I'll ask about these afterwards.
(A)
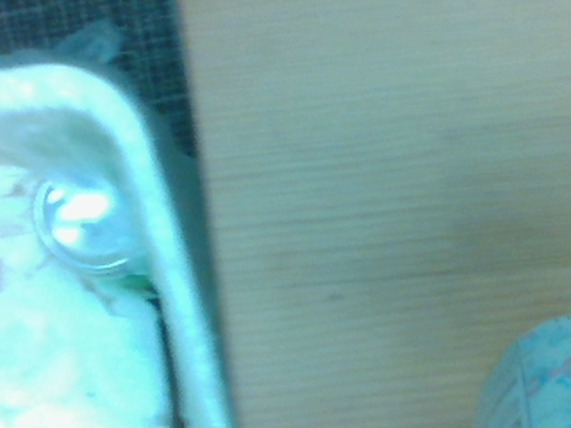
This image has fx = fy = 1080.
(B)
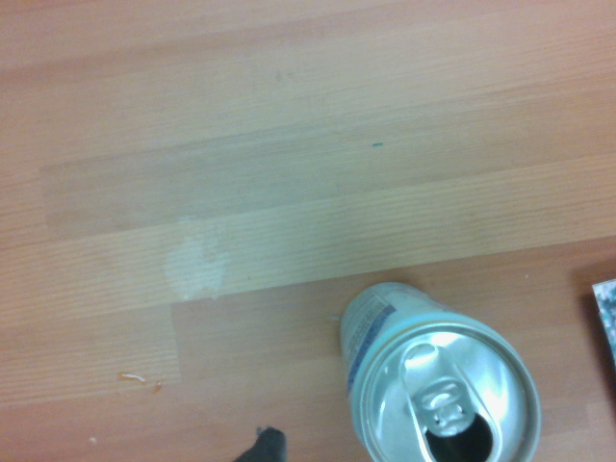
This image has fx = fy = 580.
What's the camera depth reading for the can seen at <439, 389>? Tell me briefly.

I'd estimate 17.1 centimeters.

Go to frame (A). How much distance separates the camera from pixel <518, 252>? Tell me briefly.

Pixel <518, 252> sits about 29.5 centimeters away.

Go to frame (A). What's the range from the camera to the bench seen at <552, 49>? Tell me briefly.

Depth: 29.3 centimeters.

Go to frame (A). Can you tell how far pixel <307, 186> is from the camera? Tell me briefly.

It's roughly 30.3 centimeters from the lens.

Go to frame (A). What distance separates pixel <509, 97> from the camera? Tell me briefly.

I'd estimate 29.5 centimeters.

